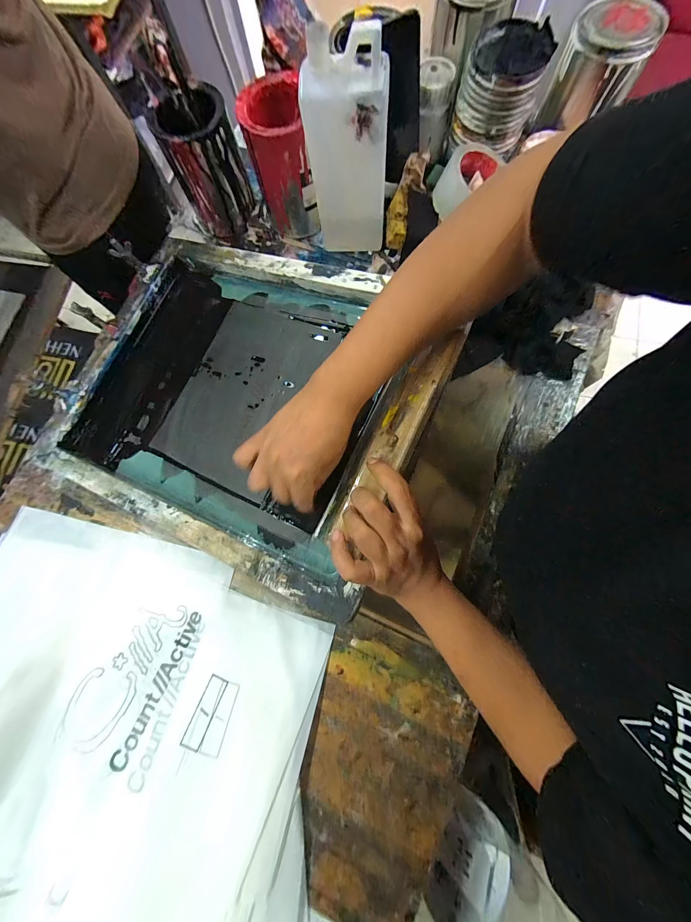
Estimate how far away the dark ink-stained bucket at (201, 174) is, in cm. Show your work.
Opposite edges: (190, 85), (242, 246)
Actual size: about 26.4 cm
Size in the image = sqrt((242 - 190)^2 + (246 - 85)^2) = 169 px
Focal length: about 310 px
Distance from the camera = focal length * actual size / size in the image = 310 * 26.4 / 169 = 48.4 cm
